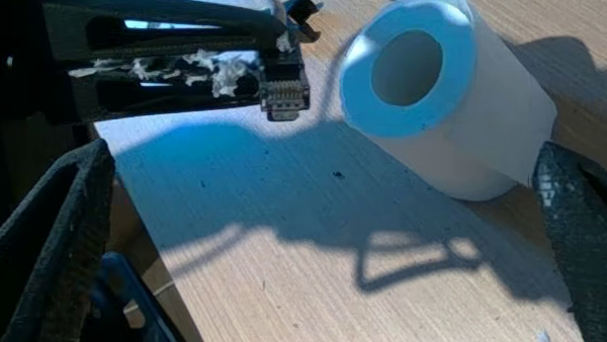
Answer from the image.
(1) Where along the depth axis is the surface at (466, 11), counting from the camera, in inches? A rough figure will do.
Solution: 12 inches from the camera.
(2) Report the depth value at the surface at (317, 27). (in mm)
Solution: 491 millimeters, roughly.
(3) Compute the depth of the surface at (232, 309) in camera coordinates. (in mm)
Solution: The surface at (232, 309) sits about 445 millimeters away.
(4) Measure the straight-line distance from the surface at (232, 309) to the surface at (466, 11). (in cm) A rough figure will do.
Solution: approx 25 centimeters
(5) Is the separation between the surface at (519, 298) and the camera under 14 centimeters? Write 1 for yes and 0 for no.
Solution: 0
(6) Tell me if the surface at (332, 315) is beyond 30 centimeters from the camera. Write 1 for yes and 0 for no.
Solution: 1
